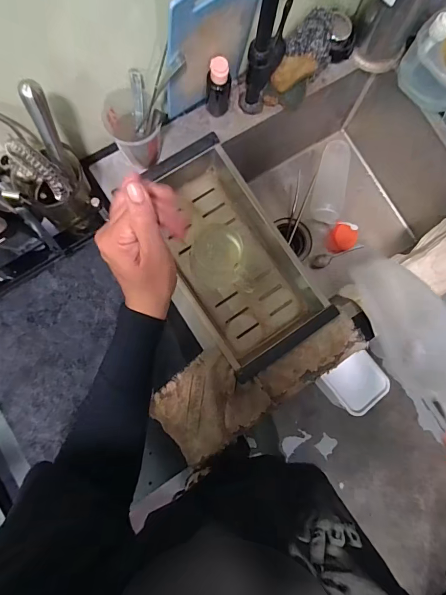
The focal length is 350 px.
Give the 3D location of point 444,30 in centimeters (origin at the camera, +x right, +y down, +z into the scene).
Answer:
(34.4, -41.2, 55.6)

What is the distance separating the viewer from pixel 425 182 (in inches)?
29.26

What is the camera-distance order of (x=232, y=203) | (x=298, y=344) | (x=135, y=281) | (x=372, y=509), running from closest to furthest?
(x=135, y=281) → (x=298, y=344) → (x=232, y=203) → (x=372, y=509)

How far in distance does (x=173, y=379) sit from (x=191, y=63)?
47.0 centimetres

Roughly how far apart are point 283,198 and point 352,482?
48.02 inches

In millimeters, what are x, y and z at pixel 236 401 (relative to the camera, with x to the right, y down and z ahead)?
(22, 168, 555)

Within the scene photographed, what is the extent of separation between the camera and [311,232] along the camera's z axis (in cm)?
85.7

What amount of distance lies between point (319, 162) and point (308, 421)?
1.042m

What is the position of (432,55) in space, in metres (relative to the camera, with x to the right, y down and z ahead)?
(0.347, -0.399, 0.593)

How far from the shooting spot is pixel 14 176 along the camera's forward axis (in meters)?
0.489

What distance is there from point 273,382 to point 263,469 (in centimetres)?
13.3

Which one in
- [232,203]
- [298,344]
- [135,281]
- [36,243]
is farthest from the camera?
[232,203]

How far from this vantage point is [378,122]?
772mm

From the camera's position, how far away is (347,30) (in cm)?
63.7

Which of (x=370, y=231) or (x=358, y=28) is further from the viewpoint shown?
(x=370, y=231)

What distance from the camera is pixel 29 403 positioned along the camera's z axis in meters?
0.546

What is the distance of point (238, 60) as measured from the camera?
0.614 meters

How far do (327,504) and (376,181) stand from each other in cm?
72.1

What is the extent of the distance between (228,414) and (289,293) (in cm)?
24.4

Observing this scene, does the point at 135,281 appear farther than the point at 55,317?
No

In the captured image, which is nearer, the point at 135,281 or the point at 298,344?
the point at 135,281

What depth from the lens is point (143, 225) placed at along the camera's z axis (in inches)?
12.50

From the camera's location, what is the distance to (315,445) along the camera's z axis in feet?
4.698
